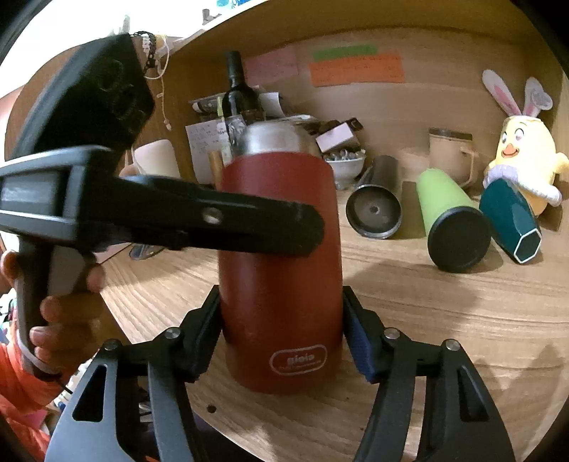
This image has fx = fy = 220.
| point (250, 233) camera distance | 69 millimetres |
| deeper object, point (232, 370) vs point (157, 326) | Point (157, 326) |
| farther of point (139, 260) and point (221, 324) | Point (139, 260) |
